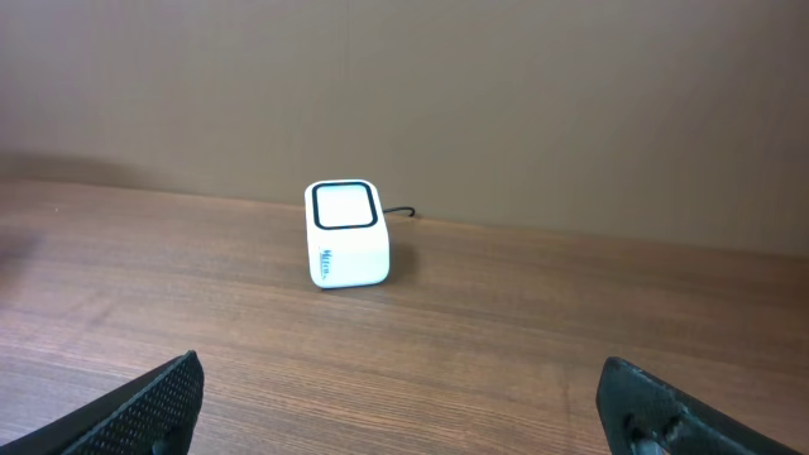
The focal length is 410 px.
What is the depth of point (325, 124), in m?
0.628
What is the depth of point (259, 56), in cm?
60.4
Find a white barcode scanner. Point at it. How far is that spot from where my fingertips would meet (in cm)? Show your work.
Where the fingertips would meet: at (399, 377), depth ≈ 9.5 cm
White barcode scanner: at (346, 229), depth ≈ 46.5 cm
Forward = object depth − fingertip depth = 46.5 − 9.5 = 37.0 cm
Right of the fingertips ≈ -6.0 cm
Down from the fingertips ≈ -3.1 cm
Total distance = √(forward² + right² + down²) = √(37.0² + (-6.0)² + (-3.1)²) = 37.6 cm
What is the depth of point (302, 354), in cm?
37.2
